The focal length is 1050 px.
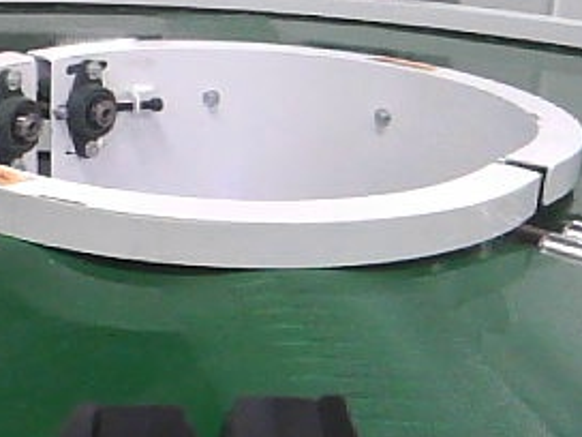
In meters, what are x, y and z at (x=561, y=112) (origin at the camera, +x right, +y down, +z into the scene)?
(0.241, -0.095, 0.963)

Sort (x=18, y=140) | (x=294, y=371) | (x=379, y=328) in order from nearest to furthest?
(x=294, y=371) → (x=379, y=328) → (x=18, y=140)

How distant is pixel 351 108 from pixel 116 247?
576 millimetres

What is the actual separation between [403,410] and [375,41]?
1079 mm

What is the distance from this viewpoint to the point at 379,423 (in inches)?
19.26

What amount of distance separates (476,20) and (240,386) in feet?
3.972

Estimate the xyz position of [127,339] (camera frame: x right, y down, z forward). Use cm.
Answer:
(-8.5, 6.3, 54.6)

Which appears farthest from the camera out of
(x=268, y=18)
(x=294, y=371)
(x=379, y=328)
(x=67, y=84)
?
(x=268, y=18)

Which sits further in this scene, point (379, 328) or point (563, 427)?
point (379, 328)

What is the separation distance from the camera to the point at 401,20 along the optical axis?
5.401 feet

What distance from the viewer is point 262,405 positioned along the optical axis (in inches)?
4.49

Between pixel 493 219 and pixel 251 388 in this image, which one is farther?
pixel 493 219

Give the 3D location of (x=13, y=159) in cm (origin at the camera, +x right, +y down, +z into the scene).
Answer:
(-26.8, -5.7, 100.3)

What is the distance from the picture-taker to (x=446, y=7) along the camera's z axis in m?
1.643

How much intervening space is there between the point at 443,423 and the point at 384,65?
2.294 ft

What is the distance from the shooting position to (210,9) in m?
1.649

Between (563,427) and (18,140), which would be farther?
(18,140)

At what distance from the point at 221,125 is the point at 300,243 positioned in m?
0.561

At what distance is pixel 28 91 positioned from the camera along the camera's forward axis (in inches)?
40.02

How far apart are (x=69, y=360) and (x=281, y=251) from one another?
16.9 cm

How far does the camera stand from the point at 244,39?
4.765ft

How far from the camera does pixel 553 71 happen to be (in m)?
1.386

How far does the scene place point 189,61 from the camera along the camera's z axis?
1.158m
